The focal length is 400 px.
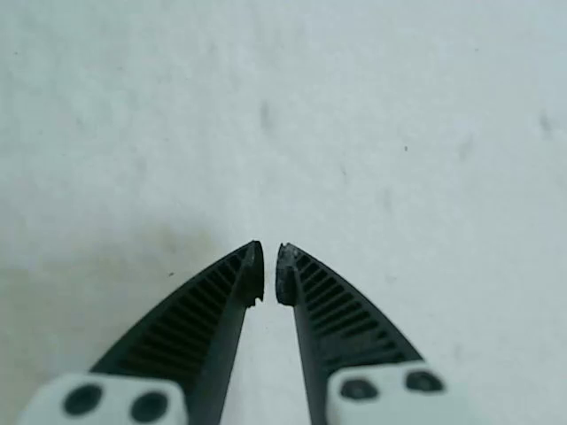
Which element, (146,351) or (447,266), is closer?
(146,351)

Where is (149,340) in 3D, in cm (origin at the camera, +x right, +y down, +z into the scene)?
(-2.9, 3.0, 9.0)

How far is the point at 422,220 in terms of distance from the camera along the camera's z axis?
180mm

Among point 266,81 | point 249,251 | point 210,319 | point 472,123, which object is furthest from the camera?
point 472,123

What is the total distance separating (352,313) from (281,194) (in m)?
0.071

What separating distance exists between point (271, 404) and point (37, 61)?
0.475 ft

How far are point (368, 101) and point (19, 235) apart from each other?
0.144 m

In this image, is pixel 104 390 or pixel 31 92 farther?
pixel 31 92

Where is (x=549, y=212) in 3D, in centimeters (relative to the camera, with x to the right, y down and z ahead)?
(13.8, 0.4, 20.5)

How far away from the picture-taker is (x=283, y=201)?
0.522 ft

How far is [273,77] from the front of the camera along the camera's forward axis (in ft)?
0.543

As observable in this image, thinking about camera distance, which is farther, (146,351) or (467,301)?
(467,301)

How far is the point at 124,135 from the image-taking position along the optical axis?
5.63 inches

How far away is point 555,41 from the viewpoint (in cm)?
22.7

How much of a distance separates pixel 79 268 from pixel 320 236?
0.088 m

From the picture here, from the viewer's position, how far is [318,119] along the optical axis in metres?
0.170

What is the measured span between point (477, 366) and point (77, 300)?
165 millimetres

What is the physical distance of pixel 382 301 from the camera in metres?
0.168

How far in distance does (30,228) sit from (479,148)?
0.193 metres

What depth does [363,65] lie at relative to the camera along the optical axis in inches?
7.13

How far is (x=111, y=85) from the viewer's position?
14.4cm

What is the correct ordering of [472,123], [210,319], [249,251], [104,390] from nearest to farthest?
[104,390], [210,319], [249,251], [472,123]

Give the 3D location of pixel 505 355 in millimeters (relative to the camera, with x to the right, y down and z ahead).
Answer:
(103, 68, 184)
